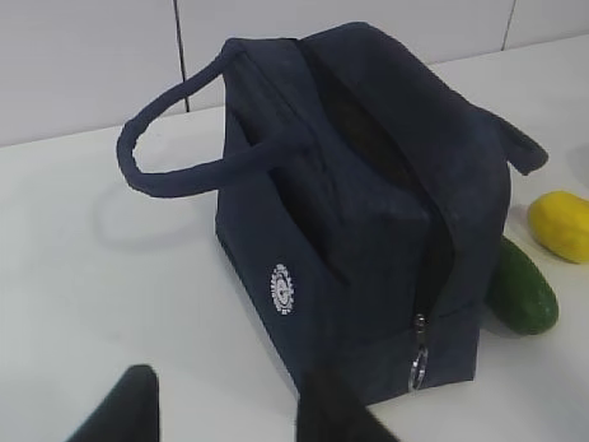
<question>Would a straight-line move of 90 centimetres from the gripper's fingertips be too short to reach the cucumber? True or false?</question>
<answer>False.</answer>
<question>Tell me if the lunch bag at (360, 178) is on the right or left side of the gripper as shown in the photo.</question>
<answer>right</answer>
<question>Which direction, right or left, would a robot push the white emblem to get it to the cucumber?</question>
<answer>right</answer>
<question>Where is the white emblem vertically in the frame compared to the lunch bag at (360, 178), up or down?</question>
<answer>down</answer>
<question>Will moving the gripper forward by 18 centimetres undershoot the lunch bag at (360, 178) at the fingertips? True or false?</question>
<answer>True.</answer>
